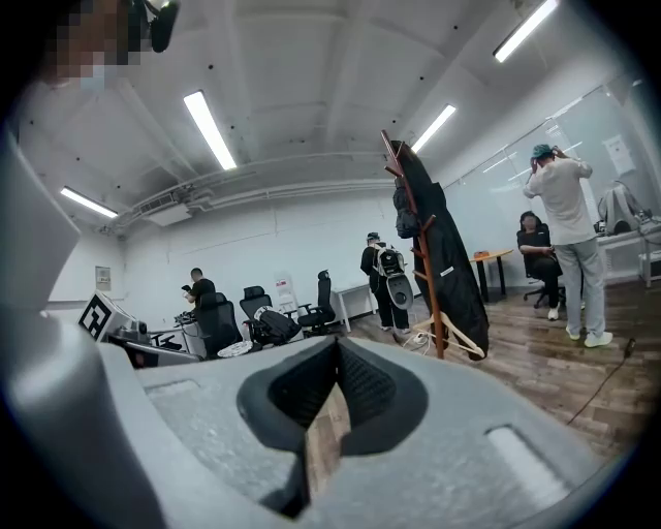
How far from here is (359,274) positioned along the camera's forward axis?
3.350 metres

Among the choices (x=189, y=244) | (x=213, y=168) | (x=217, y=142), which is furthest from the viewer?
(x=189, y=244)

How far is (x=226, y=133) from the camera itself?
6.482 feet

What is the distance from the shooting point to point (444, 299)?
598 mm

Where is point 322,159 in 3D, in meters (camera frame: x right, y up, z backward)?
(-0.234, 2.266, -3.150)

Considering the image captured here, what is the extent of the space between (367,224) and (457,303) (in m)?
3.182

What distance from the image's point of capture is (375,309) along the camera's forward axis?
3.360 metres

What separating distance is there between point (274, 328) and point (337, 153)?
303.3cm

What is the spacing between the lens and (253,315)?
2080mm

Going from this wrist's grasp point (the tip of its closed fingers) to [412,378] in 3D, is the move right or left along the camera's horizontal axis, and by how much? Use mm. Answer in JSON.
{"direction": "right", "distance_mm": 39}

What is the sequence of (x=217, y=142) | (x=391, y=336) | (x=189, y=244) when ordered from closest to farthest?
1. (x=217, y=142)
2. (x=391, y=336)
3. (x=189, y=244)

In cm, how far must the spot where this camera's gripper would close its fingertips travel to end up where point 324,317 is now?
254.0

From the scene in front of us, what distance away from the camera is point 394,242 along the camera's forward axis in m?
3.614

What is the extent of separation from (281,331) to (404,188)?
2.017 metres

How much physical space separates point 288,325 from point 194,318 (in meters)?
1.750

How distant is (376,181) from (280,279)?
2952mm

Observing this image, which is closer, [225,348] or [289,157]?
[225,348]

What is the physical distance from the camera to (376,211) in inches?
143.86

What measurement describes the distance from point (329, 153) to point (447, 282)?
2866 millimetres

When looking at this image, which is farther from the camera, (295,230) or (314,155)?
(295,230)

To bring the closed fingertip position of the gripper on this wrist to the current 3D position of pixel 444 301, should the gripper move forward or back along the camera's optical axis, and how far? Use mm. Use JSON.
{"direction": "forward", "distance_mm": 495}

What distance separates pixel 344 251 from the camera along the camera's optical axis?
11.045 feet

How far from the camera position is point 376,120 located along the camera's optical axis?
2.561 metres

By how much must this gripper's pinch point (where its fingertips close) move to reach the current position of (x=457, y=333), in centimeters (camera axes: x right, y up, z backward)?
(57.3, -27.9, -46.3)

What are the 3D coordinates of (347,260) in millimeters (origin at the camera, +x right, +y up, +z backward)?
(308, -1, -3349)

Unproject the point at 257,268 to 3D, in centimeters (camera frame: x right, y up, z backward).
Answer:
(-153.5, -14.9, -300.3)

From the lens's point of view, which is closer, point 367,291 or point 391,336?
point 391,336
